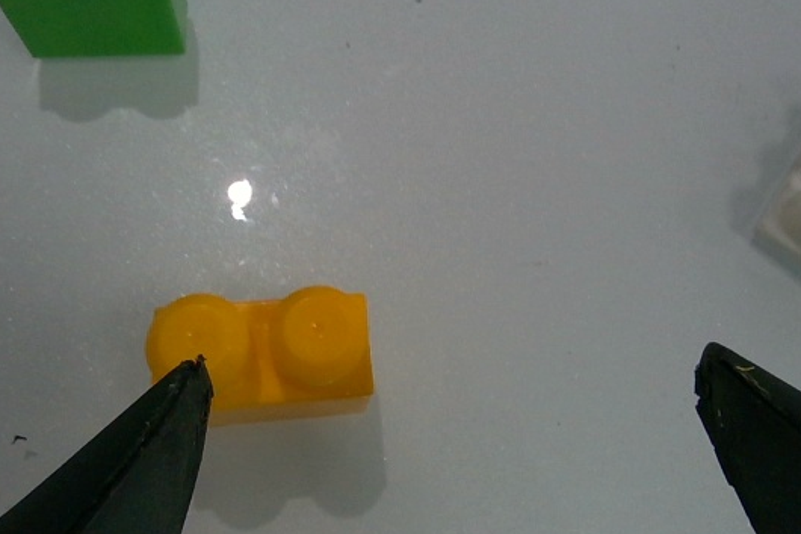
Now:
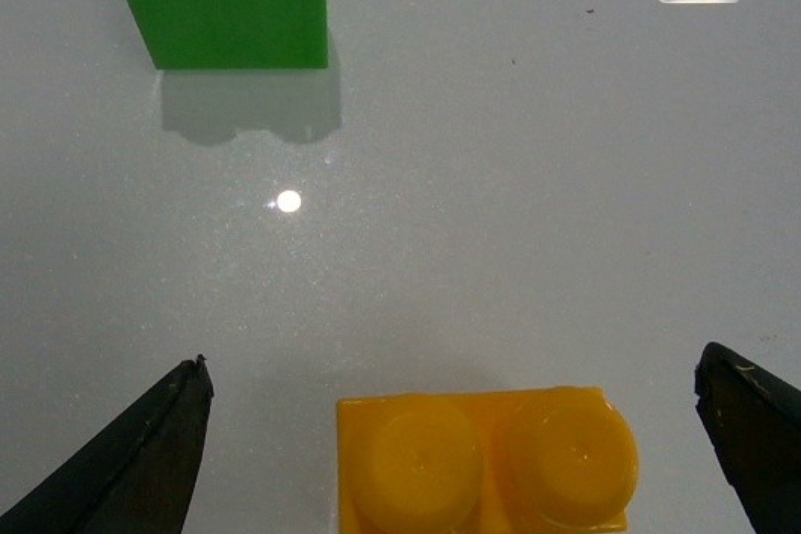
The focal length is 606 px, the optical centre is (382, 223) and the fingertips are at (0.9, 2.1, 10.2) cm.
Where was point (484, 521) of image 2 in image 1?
[262, 388]
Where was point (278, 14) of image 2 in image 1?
[131, 9]
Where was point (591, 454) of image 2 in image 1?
[326, 330]
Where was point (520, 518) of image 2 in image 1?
[289, 385]
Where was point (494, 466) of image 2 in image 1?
[269, 347]
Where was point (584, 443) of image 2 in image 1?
[320, 322]
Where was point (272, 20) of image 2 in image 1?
[128, 13]
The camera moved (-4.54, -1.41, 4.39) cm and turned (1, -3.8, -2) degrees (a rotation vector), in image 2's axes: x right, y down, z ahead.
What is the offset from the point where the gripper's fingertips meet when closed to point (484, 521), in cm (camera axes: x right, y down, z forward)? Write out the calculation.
Match in image 1: (262, 388)
Lens distortion: small
Without the rotation = (262, 388) rotated by (-1, 3.8, 2) degrees = (297, 394)
Disparity in x = 297 - 484 = -187 px
Pixels from centre = 297 - 382 = -85 px
Depth = (focal length * move right - pixels from centre * move ahead) / disparity = (606 * (-4.54) - (-85) * 4.39) / (-187) = (-2751.24 - (-373.15)) / (-187) = -2378.09 / (-187) = 12.7 cm
Right of the camera = (x - centre x) * depth / focal length = (484 - 382) * 12.7 / 606 = 2.1 cm
Down from the camera = (y - centre y) * depth / focal length = (521 - 223) * 12.7 / 606 = 6.2 cm
From the fingertips = (right, down, depth) - fingertips = (2.1, 6.2, 12.7) - (0.9, 2.1, 10.2) = (1.2, 4.1, 2.5) cm
Between the fingers? no
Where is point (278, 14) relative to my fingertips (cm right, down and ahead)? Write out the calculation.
Match in image 1: (131, 9)
Lens distortion: small
Without the rotation = (131, 9) rotated by (-1, 3.8, 2) degrees = (185, 18)
Disparity in x = 185 - 278 = -93 px
Pixels from centre = 185 - 382 = -197 px
Depth = (focal length * move right - pixels from centre * move ahead) / disparity = (606 * (-4.54) - (-197) * 4.39) / (-93) = (-2751.24 - (-864.83)) / (-93) = -1886.41 / (-93) = 20.3 cm
Right of the camera = (x - centre x) * depth / focal length = (278 - 382) * 20.3 / 606 = -3.5 cm
Down from the camera = (y - centre y) * depth / focal length = (14 - 223) * 20.3 / 606 = -7.0 cm
From the fingertips = (right, down, depth) - fingertips = (-3.5, -7.0, 20.3) - (0.9, 2.1, 10.2) = (-4.4, -9.1, 10.1) cm
Between the fingers? no
